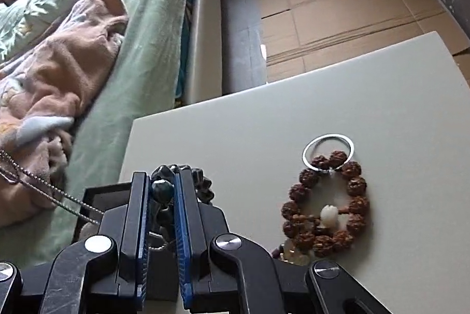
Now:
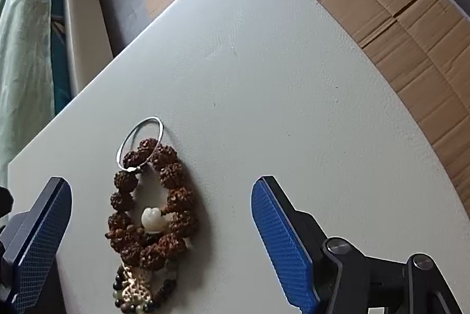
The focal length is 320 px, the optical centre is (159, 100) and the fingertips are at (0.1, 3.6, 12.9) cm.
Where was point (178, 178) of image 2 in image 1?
[363, 189]
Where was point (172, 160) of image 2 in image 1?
[358, 174]
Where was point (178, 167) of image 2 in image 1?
[363, 180]
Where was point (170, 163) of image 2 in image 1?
[358, 176]
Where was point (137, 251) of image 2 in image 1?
[313, 237]
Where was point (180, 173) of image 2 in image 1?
[364, 185]
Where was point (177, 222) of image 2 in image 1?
[356, 222]
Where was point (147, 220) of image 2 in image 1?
[327, 215]
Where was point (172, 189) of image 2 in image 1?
[358, 196]
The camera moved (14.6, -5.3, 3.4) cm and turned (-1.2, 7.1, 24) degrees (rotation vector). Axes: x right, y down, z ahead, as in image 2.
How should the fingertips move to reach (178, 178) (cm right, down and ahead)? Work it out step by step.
Match in image 1: (363, 189)
Lens distortion: too large to triangulate
Estimated depth ≈ 21.1 cm
Right of the camera ≈ 1.3 cm
Down from the camera ≈ 5.3 cm
Offset = (right, down, depth) - fingertips = (1.3, 5.3, 21.1) - (0.1, 3.6, 12.9) = (1.2, 1.7, 8.2) cm
Is that point where the fingertips would close? no
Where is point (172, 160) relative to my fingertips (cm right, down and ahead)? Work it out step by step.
Match in image 1: (358, 174)
Lens distortion: too large to triangulate
Estimated depth ≈ 22.3 cm
Right of the camera = (x - centre x) × depth / focal length = (172 - 159) × 22.3 / 320 = 0.9 cm
Down from the camera = (y - centre y) × depth / focal length = (160 - 100) × 22.3 / 320 = 4.2 cm
Offset = (right, down, depth) - fingertips = (0.9, 4.2, 22.3) - (0.1, 3.6, 12.9) = (0.8, 0.6, 9.4) cm
Is that point where the fingertips would close? no
